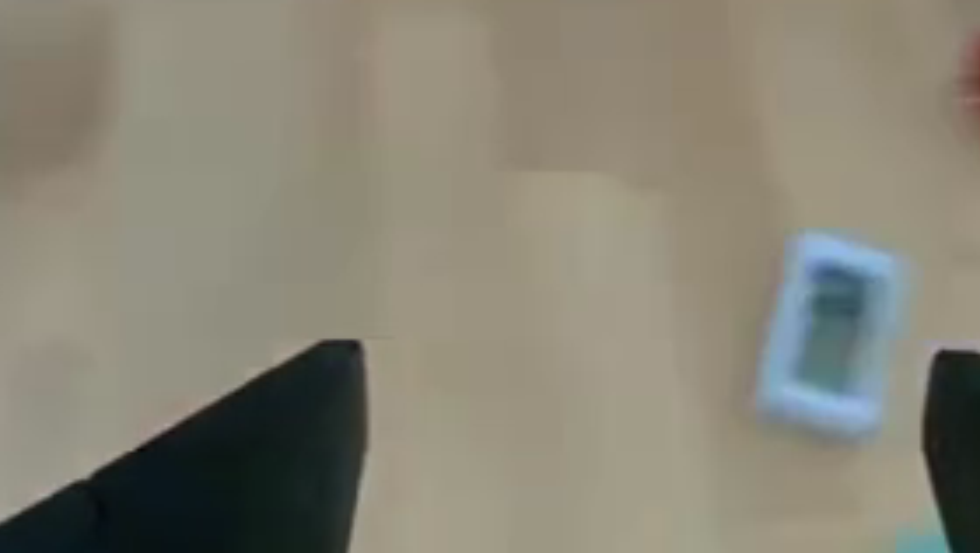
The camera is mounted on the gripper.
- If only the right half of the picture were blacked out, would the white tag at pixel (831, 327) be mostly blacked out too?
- Yes
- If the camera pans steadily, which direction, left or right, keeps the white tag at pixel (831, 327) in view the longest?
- Right
